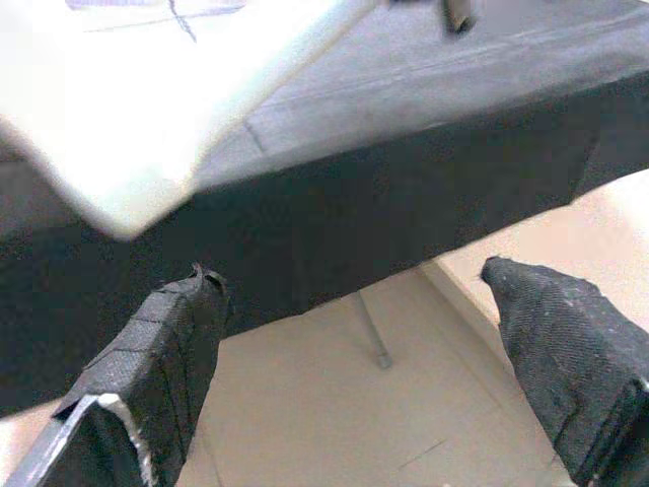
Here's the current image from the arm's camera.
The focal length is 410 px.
- Give me the depth of the spot at (617, 83). No need to be exact.
- around 295 mm
- Which of the two, the spot at (347, 193) or the spot at (609, 415), is further from the camera?
- the spot at (347, 193)
- Along the viewing direction, how far away is the spot at (602, 50)? No need to be exact.
- around 334 mm
- So how far away from us is the spot at (427, 449) in this picture? No need to be exact.
- around 806 mm
- Give me the range from the camera to the spot at (479, 87). No need to be exact.
- around 286 mm
